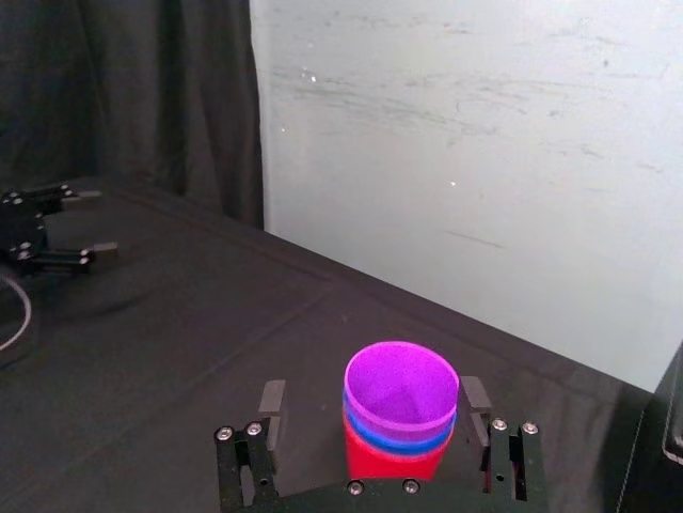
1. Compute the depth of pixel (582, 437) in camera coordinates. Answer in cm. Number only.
32.7
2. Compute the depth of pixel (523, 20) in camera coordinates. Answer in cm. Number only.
57.5
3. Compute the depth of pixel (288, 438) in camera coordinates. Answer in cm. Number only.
31.5
